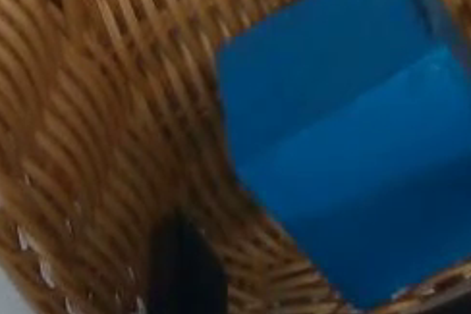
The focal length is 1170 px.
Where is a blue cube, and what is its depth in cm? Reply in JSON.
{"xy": [371, 139], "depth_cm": 23.4}
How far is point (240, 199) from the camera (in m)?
0.306
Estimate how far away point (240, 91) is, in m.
0.257
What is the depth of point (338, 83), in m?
0.235
